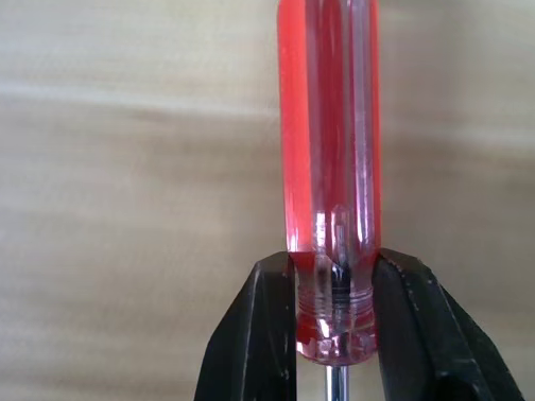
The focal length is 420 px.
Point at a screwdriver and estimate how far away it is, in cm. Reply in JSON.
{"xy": [327, 17], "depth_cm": 8.9}
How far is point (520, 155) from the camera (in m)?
0.116
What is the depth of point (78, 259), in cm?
11.8
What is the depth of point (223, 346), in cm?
7.0
